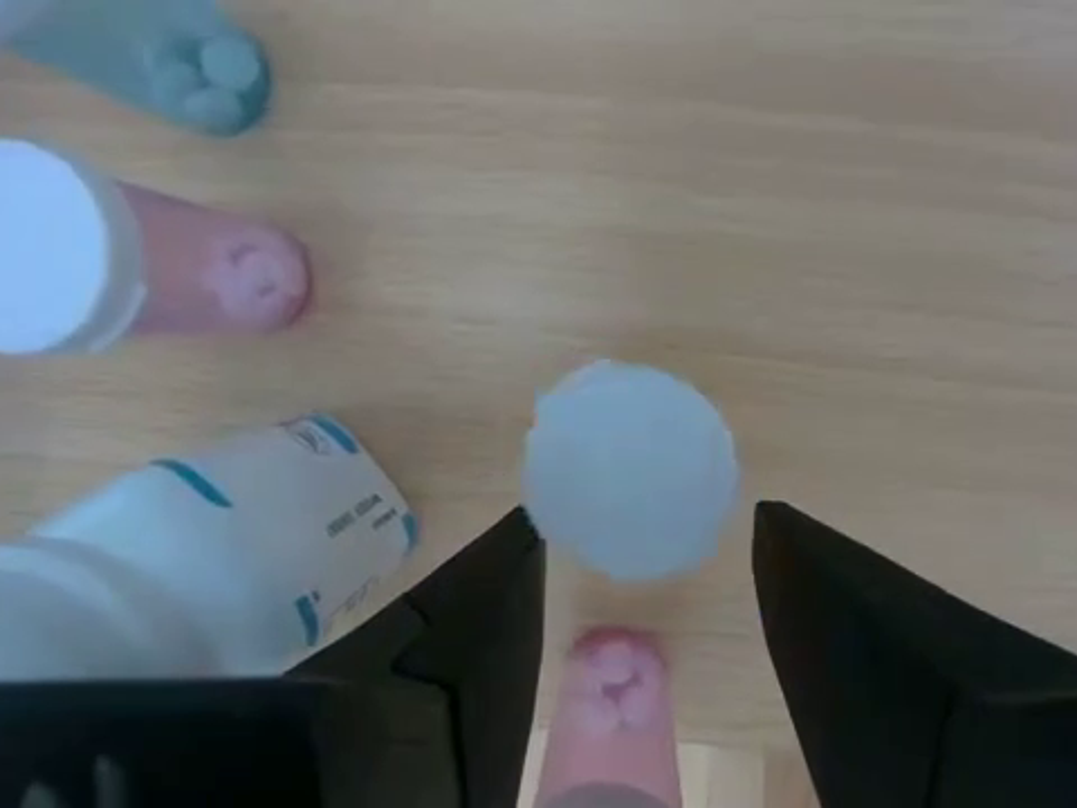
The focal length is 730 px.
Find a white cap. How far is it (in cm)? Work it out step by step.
Pixel: (23, 232)
Opposite edges: (25, 142), (25, 353)
Span in pixels = 353 − 142 = 211 px
Real span ≈ 2.6 cm
Distance from the camera = focal length × real span ÷ span in pixels = 730 × 2.6 ÷ 211 = 9.0 cm
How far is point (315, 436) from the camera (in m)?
0.137
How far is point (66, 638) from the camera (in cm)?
7.3
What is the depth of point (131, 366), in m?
0.153
